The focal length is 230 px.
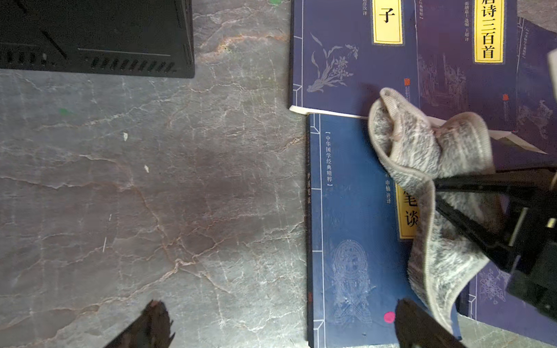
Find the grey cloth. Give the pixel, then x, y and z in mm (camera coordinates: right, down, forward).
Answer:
[429, 176], at (125, 2, 188)

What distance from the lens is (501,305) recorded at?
0.22m

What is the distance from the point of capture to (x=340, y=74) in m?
0.23

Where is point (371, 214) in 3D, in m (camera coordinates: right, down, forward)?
(0.084, 0.034, 0.207)

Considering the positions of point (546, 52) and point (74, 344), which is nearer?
point (74, 344)

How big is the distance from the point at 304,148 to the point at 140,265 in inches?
6.24

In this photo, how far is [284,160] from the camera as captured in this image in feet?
0.69

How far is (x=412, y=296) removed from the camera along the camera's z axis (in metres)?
0.20

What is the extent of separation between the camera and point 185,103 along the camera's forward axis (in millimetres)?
201

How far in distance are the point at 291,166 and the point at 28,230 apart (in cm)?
19.2

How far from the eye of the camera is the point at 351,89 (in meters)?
0.23

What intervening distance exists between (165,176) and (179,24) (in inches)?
3.98

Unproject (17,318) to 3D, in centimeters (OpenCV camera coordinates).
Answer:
(-16.5, 8.6, 14.6)

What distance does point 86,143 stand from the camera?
177mm

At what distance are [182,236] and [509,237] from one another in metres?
0.23

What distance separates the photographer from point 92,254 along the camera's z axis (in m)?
0.16

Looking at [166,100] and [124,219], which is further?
[166,100]

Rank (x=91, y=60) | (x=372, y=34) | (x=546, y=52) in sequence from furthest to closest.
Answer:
1. (x=546, y=52)
2. (x=372, y=34)
3. (x=91, y=60)
